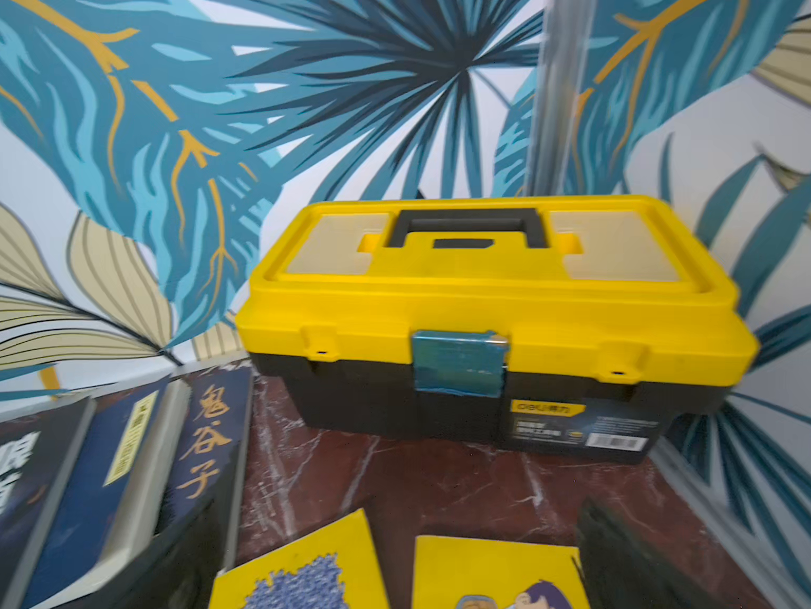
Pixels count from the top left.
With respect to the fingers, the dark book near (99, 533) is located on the left.
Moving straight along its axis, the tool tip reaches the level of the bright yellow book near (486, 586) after 87 mm.
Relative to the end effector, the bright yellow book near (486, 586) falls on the right.
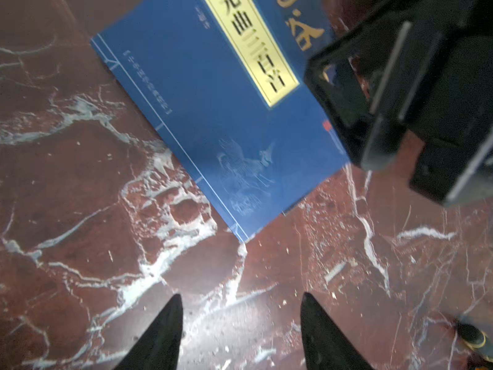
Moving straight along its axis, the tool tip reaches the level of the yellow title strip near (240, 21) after 131 mm.
